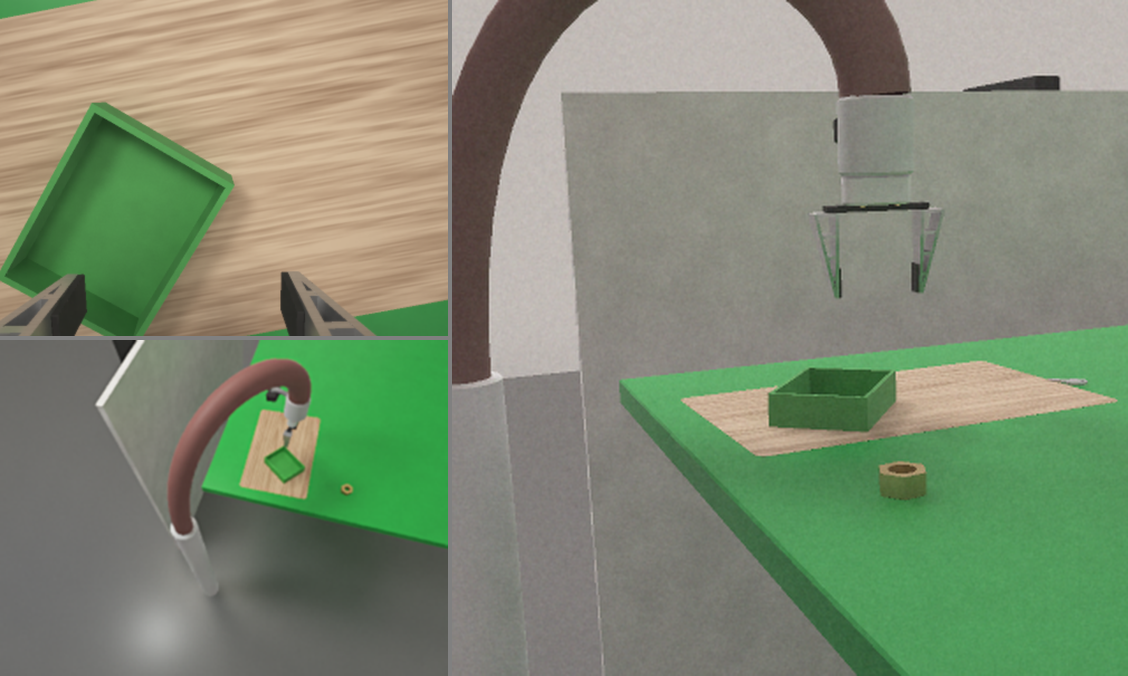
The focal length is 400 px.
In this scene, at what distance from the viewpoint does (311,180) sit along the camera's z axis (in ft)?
0.87

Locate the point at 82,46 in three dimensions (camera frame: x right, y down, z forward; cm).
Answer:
(-8.8, -7.6, 24.3)

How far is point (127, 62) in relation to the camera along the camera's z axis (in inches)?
9.67

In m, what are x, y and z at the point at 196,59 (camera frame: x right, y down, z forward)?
(-0.017, -0.068, 0.247)

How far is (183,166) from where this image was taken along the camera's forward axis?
0.26 metres

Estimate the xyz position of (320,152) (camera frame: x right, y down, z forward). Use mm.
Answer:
(62, -11, 261)

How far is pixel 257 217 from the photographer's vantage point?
0.27 metres

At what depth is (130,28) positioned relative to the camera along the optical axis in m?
0.24

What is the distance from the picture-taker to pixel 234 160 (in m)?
0.26

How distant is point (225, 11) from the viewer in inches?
9.56

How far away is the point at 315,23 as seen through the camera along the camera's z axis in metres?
0.25

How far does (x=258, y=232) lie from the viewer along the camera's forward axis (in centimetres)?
26.9
